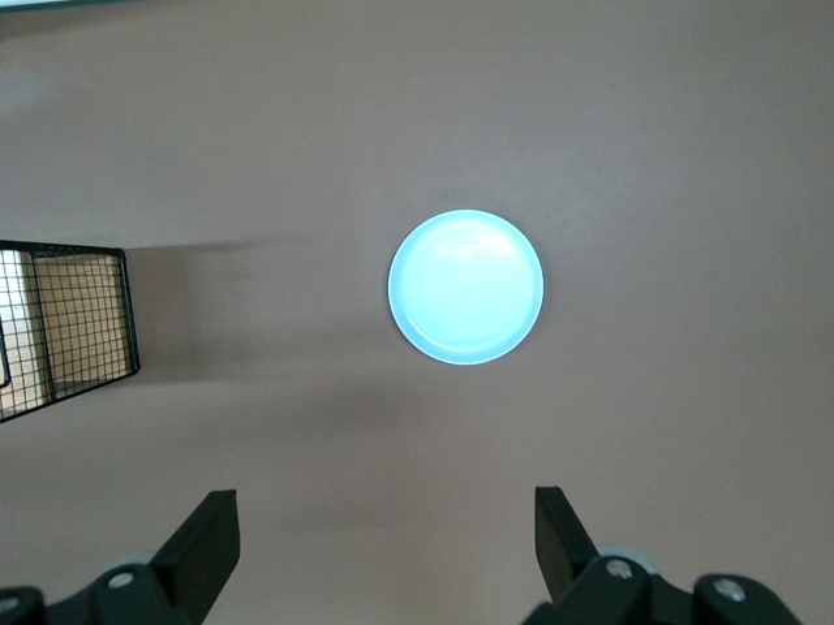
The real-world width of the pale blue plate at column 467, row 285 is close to 7.4 inches.
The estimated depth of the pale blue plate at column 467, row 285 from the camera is 24.1 inches.
